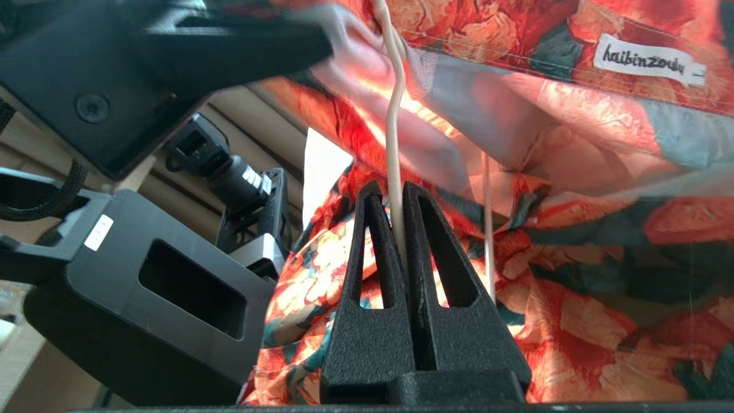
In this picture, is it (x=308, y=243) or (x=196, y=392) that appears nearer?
(x=196, y=392)

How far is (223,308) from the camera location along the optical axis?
0.45 meters

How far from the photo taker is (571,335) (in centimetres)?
21.6

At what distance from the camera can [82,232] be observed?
0.32 m

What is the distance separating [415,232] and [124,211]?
14.71 inches

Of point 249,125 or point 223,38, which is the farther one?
point 249,125

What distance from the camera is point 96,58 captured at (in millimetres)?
118

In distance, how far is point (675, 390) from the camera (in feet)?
0.60

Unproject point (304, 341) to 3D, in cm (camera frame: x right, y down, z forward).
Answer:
(-6.6, 13.7, 38.1)

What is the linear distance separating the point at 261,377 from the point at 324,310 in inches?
4.14

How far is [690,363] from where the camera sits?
183 millimetres

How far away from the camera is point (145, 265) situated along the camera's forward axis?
1.276 feet

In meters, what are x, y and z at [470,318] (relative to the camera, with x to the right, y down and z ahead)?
(0.021, 0.023, 0.077)

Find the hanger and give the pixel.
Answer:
(393, 138)

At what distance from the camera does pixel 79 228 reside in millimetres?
326

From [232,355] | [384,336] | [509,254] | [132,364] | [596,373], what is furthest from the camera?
[232,355]

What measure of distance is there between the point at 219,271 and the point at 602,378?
39.8 cm

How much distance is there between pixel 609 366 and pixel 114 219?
0.41 meters
